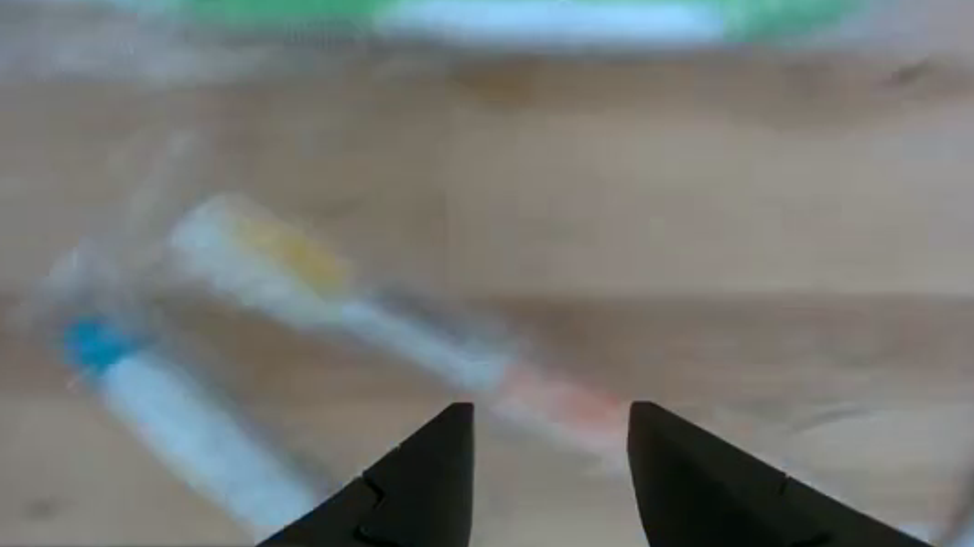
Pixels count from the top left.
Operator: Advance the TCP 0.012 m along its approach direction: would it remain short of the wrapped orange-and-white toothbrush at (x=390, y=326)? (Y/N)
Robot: Y
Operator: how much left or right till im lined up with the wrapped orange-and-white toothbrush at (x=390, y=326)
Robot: The lateral move that lines the hand up with the wrapped orange-and-white toothbrush at (x=390, y=326) is 3.2 cm to the left.
